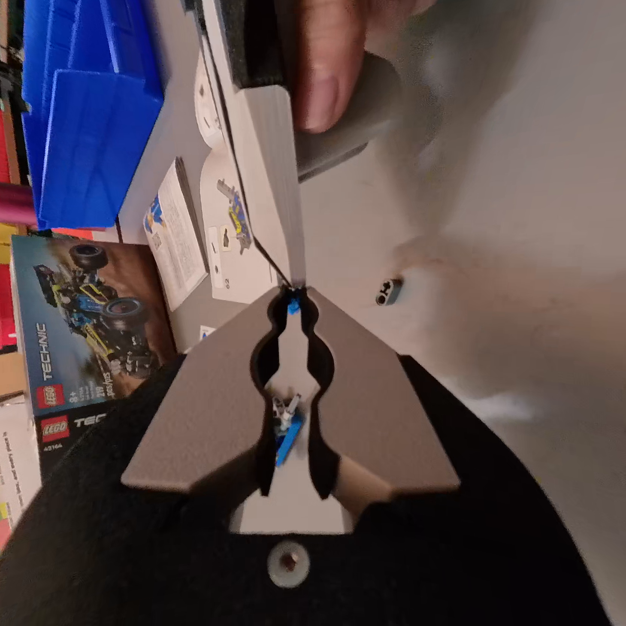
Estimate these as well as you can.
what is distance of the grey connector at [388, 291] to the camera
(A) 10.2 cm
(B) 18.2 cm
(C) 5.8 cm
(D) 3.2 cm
(B) 18.2 cm
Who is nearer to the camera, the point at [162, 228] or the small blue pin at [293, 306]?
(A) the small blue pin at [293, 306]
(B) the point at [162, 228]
(A) the small blue pin at [293, 306]
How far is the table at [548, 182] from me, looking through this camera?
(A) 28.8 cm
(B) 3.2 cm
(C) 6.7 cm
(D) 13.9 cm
(D) 13.9 cm
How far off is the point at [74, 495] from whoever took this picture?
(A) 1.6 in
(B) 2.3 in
(B) 2.3 in
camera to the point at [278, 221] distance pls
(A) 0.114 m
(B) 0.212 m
(A) 0.114 m
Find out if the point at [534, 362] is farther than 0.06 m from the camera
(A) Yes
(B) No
(A) Yes
